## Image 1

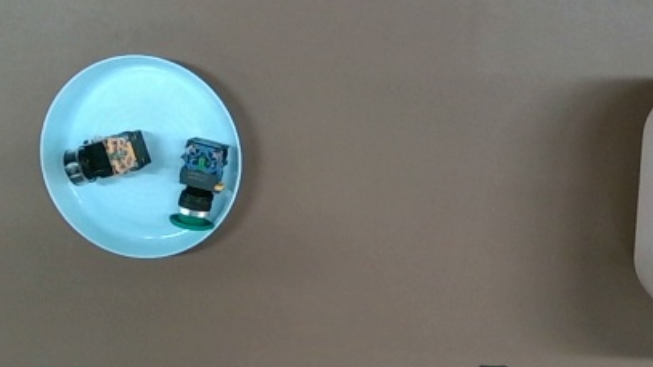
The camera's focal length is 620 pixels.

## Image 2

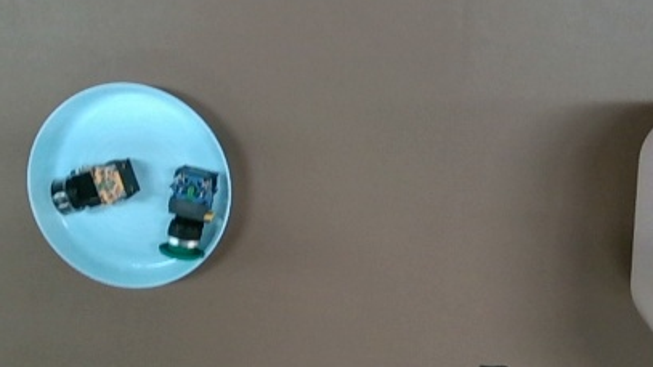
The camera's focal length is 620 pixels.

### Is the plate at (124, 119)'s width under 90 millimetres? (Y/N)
N

